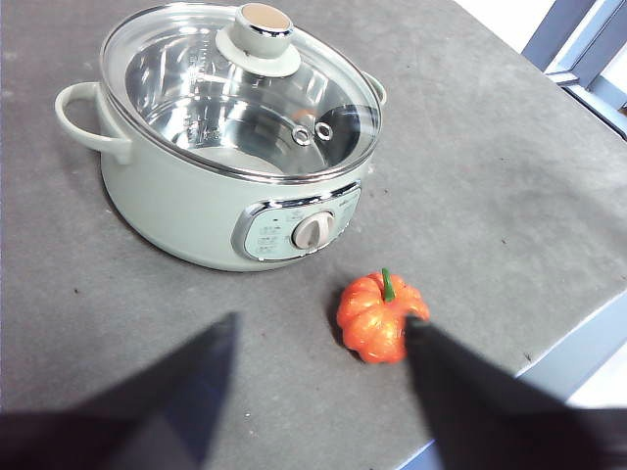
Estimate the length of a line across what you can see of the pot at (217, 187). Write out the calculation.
Actual span ≈ 24.7 cm
Edge pixels: (102, 46), (349, 221)
Span in pixels = √((349 − 102)² + (221 − 46)²) = 303 px
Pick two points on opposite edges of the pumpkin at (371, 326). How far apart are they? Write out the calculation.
Actual span ≈ 8.1 cm
Edge pixels: (355, 352), (401, 279)
Span in pixels = √((401 − 355)² + (352 − 279)²) = 86 px
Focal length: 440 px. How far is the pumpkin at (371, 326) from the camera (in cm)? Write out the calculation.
Depth = focal length × actual span / span in pixels = 440 × 8.1 / 86 = 41.4 cm
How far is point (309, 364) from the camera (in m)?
0.388
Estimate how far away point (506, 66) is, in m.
0.942
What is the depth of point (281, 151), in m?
0.504
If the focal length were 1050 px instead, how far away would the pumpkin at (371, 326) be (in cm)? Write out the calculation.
Depth = focal length × actual span / span in pixels = 1050 × 8.1 / 86 = 98.9 cm
